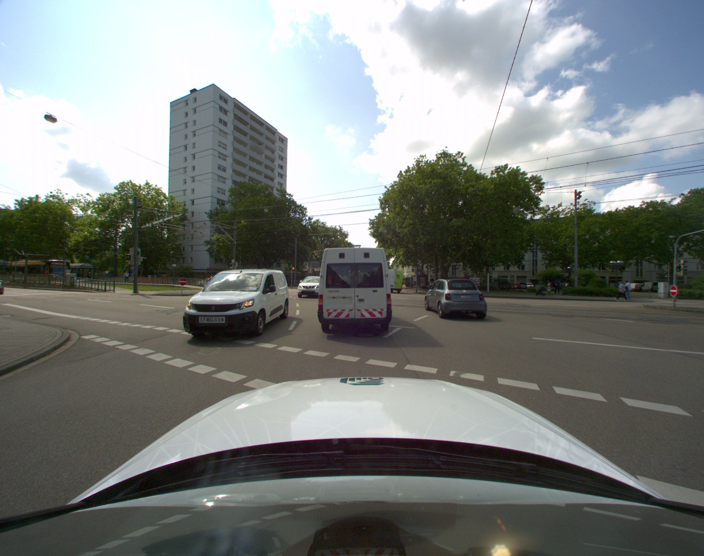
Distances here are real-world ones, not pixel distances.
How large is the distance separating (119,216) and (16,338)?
209ft

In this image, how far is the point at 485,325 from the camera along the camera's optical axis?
27.9 feet

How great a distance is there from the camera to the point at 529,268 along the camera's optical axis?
74203 millimetres

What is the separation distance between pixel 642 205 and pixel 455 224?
47162 mm

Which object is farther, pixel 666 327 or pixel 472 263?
pixel 472 263

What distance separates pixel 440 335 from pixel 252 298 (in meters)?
4.99

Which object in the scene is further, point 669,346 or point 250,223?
point 250,223

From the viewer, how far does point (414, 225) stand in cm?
3288

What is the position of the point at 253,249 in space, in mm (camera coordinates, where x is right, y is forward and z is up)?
(-21827, 59806, 6351)

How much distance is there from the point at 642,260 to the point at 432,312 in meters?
86.4

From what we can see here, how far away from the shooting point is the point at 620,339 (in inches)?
253

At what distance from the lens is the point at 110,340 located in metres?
6.62

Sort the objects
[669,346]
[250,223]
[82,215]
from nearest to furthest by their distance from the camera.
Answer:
1. [669,346]
2. [250,223]
3. [82,215]

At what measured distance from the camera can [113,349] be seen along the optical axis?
5.83m

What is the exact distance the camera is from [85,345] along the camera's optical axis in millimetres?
6112

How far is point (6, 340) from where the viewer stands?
6259 millimetres

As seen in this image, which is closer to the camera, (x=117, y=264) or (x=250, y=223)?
(x=250, y=223)

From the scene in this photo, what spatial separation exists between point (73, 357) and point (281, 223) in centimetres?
4788

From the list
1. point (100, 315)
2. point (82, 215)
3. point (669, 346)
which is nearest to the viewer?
point (669, 346)

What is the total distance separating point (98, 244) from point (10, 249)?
37356 millimetres

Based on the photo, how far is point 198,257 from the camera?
6320 cm

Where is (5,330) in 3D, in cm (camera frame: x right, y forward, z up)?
(-943, 749, -141)

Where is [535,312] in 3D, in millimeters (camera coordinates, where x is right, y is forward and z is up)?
(8234, 11735, -1506)
